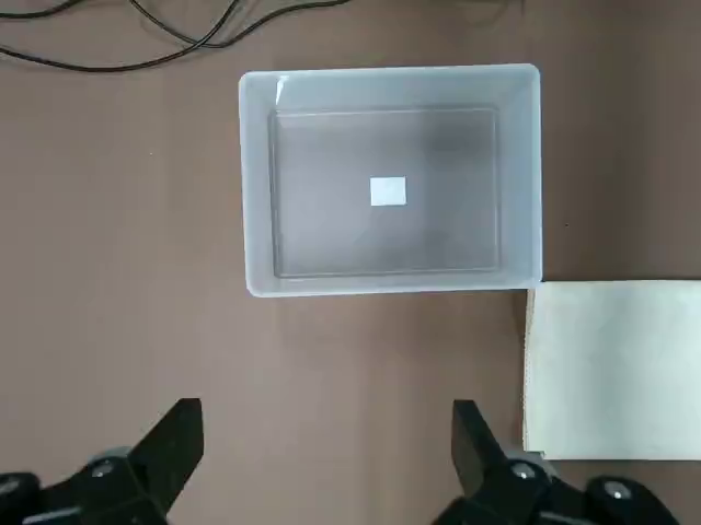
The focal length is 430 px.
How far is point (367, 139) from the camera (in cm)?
55.5
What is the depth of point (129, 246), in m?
0.561
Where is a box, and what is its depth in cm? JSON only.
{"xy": [388, 181], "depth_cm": 55.9}
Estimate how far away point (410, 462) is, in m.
0.575
